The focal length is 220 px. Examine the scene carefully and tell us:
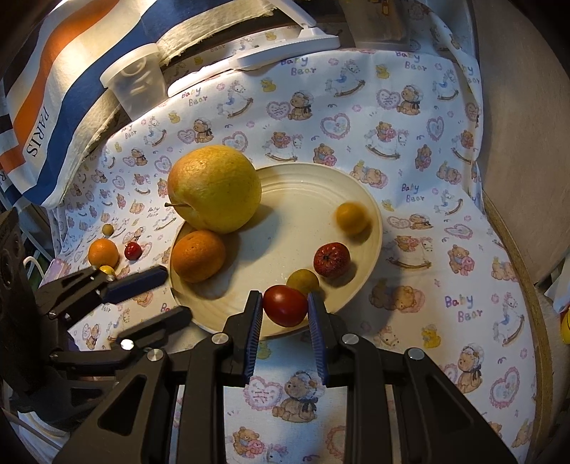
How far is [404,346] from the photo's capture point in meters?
0.128

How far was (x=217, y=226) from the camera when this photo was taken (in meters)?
0.183

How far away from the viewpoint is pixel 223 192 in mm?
166

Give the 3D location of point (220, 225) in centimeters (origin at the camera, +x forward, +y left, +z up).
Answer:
(18.1, 5.6, 1.3)

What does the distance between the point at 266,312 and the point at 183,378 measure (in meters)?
0.063

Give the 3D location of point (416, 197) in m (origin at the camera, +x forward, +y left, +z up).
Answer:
(0.239, -0.168, 0.055)

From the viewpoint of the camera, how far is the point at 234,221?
0.184m

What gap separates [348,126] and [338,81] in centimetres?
5.8

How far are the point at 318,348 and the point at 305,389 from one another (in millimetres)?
68

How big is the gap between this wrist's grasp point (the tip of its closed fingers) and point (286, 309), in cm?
1.7

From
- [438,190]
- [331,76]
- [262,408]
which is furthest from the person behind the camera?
[438,190]

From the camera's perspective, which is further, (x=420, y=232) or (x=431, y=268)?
(x=420, y=232)

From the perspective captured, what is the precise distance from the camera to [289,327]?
12.8cm

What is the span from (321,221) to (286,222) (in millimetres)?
35

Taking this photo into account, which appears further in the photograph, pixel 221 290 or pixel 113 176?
pixel 113 176

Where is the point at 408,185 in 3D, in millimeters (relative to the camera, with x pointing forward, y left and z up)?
(233, -152, 68)

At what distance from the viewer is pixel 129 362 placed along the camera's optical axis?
8.3 centimetres

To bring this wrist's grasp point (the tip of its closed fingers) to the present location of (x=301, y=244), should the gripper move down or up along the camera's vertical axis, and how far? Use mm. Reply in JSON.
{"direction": "up", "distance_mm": 33}

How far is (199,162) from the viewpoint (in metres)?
0.159

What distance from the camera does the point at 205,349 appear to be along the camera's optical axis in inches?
2.77

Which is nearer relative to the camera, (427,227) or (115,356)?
(115,356)

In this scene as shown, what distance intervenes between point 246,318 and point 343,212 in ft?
0.380

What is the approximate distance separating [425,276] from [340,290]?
80 millimetres

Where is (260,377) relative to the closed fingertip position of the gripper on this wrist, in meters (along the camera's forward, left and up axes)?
(0.002, 0.018, -0.059)

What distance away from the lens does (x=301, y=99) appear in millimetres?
214

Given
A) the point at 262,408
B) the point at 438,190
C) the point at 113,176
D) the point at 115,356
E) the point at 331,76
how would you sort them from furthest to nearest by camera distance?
the point at 113,176
the point at 438,190
the point at 331,76
the point at 262,408
the point at 115,356

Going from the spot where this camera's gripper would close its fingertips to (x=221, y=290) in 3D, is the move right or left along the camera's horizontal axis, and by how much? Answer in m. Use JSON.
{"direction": "left", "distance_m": 0.057}
